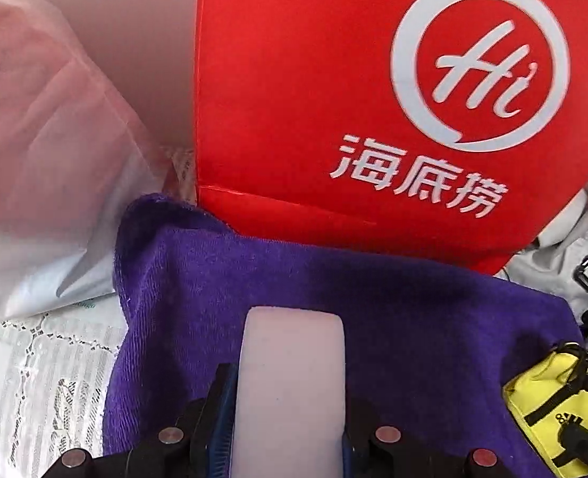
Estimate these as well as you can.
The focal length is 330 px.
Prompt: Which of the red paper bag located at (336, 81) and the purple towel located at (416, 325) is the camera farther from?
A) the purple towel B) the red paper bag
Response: A) the purple towel

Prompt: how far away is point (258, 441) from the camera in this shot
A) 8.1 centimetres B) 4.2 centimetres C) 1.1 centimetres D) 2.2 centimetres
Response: A) 8.1 centimetres

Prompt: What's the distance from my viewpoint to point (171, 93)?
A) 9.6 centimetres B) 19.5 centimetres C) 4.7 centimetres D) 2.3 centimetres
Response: B) 19.5 centimetres

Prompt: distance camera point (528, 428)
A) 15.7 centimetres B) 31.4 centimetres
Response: A) 15.7 centimetres

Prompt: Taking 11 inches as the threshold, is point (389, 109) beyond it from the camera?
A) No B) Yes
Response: A) No

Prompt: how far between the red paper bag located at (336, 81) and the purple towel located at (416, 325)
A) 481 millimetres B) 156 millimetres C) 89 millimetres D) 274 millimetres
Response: B) 156 millimetres

